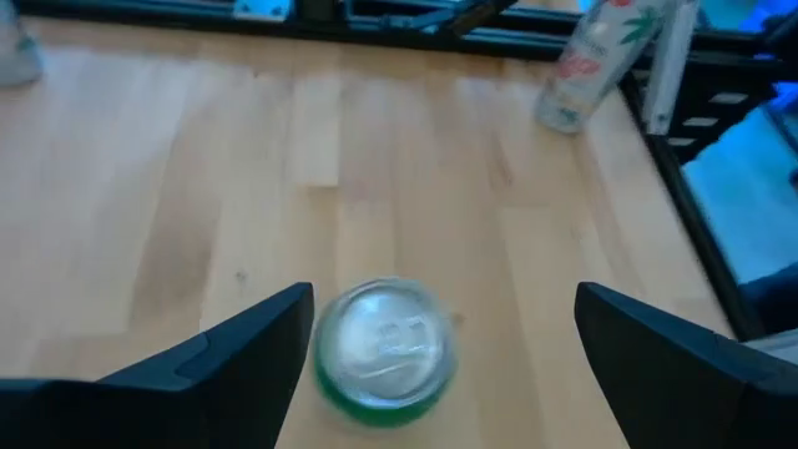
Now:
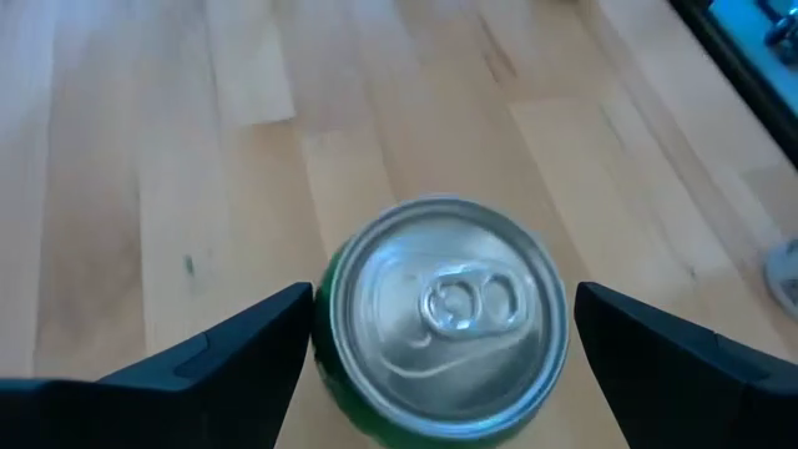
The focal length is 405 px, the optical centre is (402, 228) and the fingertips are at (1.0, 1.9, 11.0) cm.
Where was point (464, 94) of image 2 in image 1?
[466, 191]
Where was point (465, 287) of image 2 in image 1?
[397, 329]
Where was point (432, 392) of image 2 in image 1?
[375, 384]
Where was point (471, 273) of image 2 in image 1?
[401, 323]
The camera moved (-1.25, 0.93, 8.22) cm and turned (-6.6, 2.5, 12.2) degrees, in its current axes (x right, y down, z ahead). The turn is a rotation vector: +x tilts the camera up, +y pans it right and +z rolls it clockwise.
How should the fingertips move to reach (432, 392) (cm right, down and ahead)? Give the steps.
Match in image 1: (375, 384)
Lens distortion: small
Without the rotation = (375, 384) rotated by (6.6, -2.5, -12.2) degrees = (386, 337)
Parallax in y = 337 - 392 = -55 px
Pixels from centre = 337 - 228 = 109 px
Depth = (focal length × move down - pixels from centre × move ahead) / parallax = (405 × 0.93 - 109 × 8.22) / (-55) = (376.65 - 895.98) / (-55) = -519.33 / (-55) = 9.4 cm
Right of the camera = (x - centre x) × depth / focal length = (432 - 402) × 9.4 / 405 = 0.7 cm
Down from the camera = (y - centre y) × depth / focal length = (392 - 228) × 9.4 / 405 = 3.8 cm
Offset = (right, down, depth) - fingertips = (0.7, 3.8, 9.4) - (1.0, 1.9, 11.0) = (-0.3, 1.9, -1.6) cm
Between the fingers? maybe
